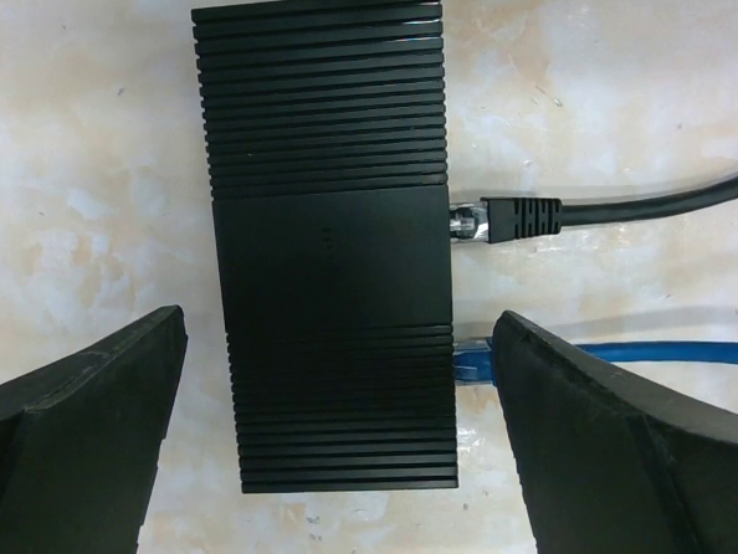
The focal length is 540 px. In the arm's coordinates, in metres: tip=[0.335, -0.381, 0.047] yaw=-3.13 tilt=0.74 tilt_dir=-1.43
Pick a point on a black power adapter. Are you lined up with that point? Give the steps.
Black power adapter: pixel (322, 72)
Where the gripper would land, going straight down: (334, 323)
Offset right in the picture ≈ -0.003 m
Offset up in the picture ≈ 0.067 m
Picture right, in the arm's axes = (cos(yaw), sin(yaw)) = (cos(-3.13), sin(-3.13)) = (-1.000, -0.012)
Picture up, in the arm's axes = (-sin(yaw), cos(yaw)) = (0.012, -1.000)
Move = offset right · picture right + offset up · picture up = -0.003 · (-1.000, -0.012) + 0.067 · (0.012, -1.000) = (0.004, -0.067) m
Target = tip + move = (0.335, -0.381) + (0.004, -0.067) = (0.339, -0.448) m
Length of the move = √(0.004² + (-0.067)²) = 0.067 m
Lined up (within 0.02 m)? 0.067 ≥ 0.02, so no
